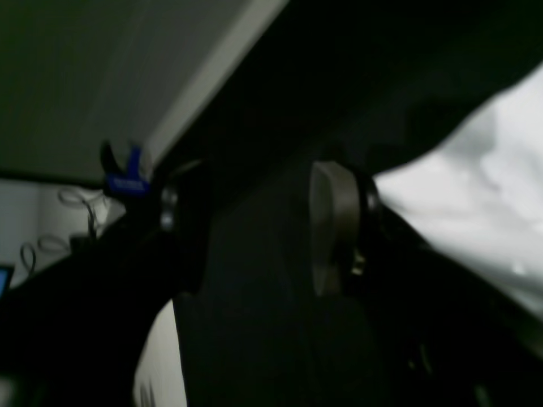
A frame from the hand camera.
Tell me which of the spot at pixel x=230, y=50 and the spot at pixel x=297, y=382 sits nearer to the lens. Answer: The spot at pixel x=297, y=382.
